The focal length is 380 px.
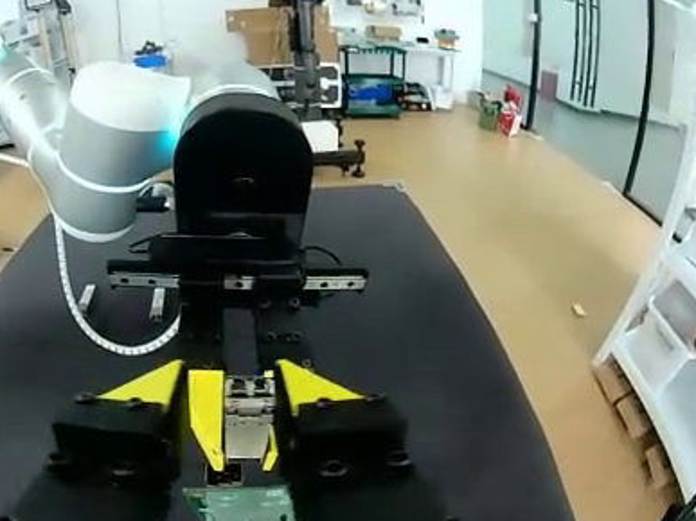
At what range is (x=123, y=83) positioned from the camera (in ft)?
0.78

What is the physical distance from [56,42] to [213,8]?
1.64 meters

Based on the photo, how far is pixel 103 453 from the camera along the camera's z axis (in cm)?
6.1

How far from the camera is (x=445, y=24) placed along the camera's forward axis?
3.63 m

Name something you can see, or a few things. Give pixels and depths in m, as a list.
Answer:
- optical module [247,415]: 0.103 m

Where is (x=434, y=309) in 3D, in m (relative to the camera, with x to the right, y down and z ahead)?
(0.104, 0.058, 0.441)

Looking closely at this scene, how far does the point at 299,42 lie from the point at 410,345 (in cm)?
186.1

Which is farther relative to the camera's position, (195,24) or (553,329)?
(195,24)

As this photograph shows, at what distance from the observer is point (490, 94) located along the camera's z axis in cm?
386.2

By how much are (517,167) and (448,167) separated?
0.64 m

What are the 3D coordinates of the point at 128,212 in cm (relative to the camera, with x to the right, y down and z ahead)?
(-19.6, -4.2, 29.9)

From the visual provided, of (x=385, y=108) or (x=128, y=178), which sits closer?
(x=128, y=178)

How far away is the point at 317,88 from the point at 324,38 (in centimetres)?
104.8

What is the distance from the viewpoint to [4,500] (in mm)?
175

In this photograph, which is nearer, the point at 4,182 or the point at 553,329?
the point at 553,329

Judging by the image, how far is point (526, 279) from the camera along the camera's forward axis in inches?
66.89

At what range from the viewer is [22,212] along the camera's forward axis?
191.3 centimetres

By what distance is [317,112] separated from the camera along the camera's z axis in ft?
6.49
